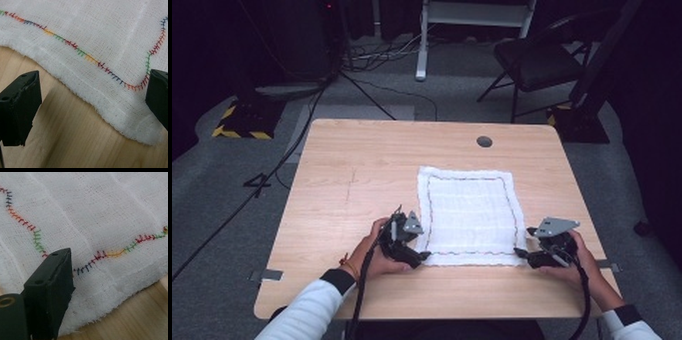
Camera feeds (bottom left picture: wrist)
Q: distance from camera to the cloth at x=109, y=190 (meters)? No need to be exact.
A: 0.14
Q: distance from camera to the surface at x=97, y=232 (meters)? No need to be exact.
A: 0.12
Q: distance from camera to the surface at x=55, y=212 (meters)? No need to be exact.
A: 0.13
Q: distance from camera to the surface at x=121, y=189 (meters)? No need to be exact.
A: 0.14
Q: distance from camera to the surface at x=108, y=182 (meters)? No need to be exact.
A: 0.14
